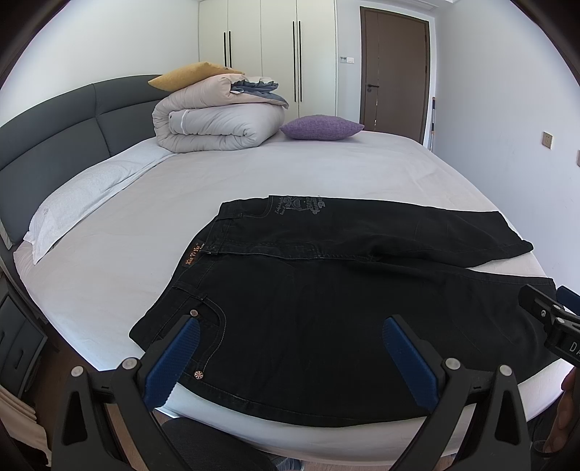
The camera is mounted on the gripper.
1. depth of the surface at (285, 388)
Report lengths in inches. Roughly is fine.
3 in
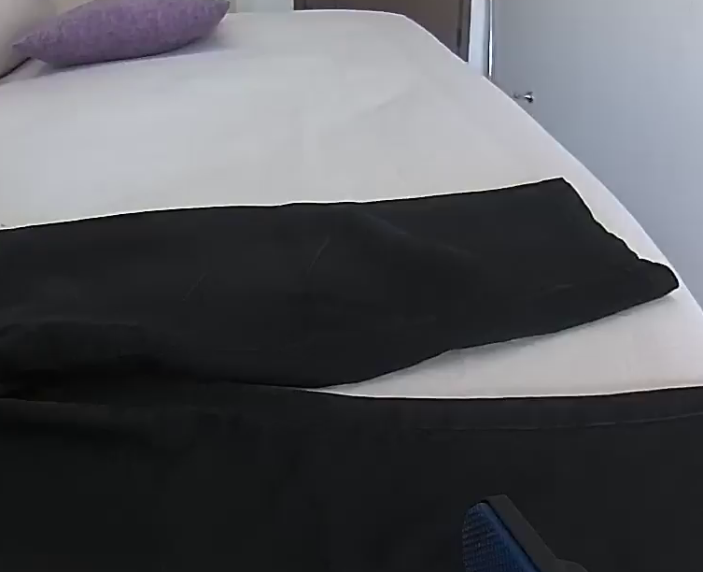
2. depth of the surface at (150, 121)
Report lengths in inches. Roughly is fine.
11 in
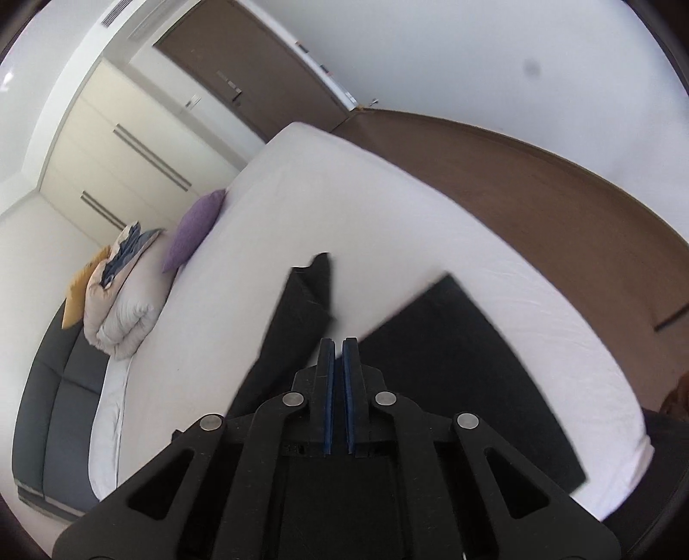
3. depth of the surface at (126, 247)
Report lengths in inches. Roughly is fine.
40 in
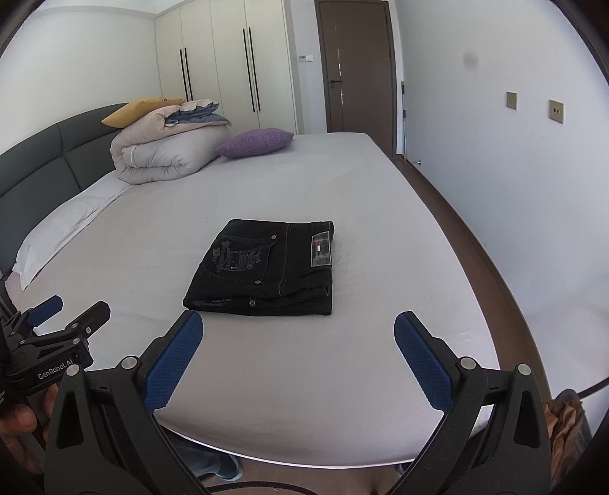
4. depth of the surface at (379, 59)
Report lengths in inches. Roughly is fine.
93 in
